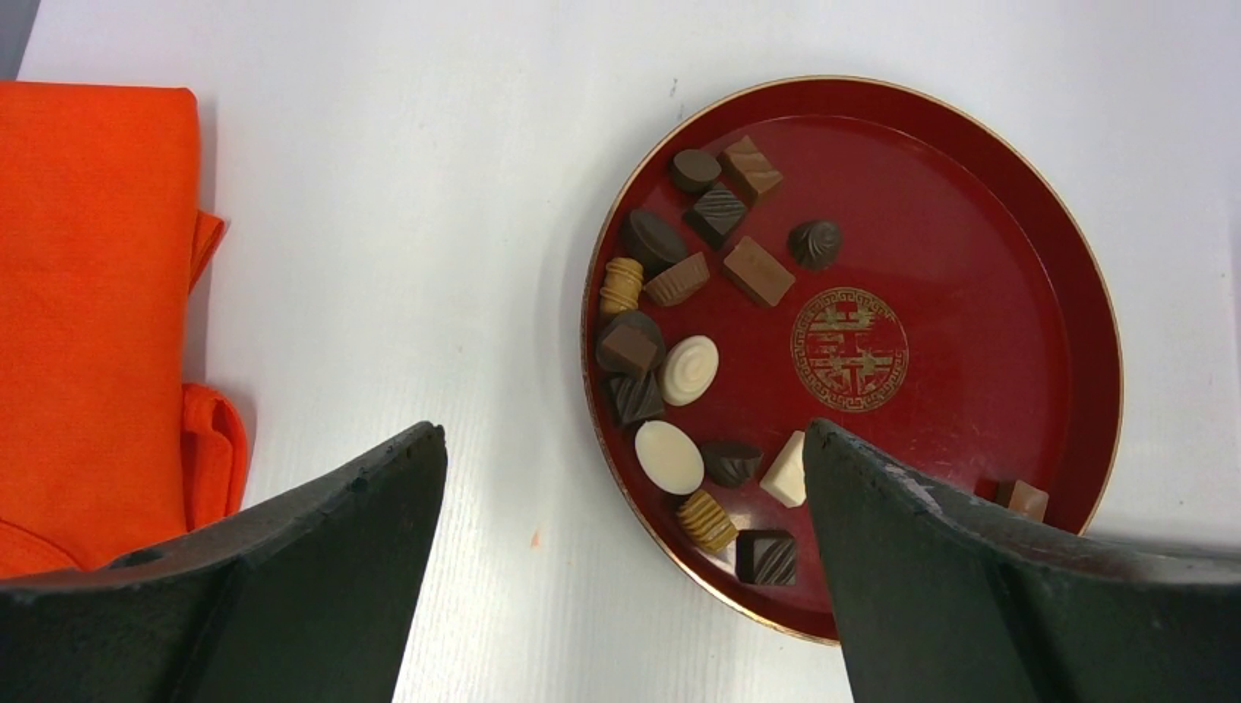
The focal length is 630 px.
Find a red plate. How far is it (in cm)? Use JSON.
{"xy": [941, 343], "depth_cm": 36.0}
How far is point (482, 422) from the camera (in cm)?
31.7
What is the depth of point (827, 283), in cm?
35.5
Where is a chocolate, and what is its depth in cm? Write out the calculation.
Location: (755, 271)
Endpoints: (734, 251), (782, 296)
Size in the image = √((782 − 734)² + (296 − 251)²) = 66 px
Actual size ≈ 3.5 cm
Distance = focal length × actual size / size in the image = 630 × 3.5 / 66 = 33.4 cm
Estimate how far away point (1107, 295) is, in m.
0.354
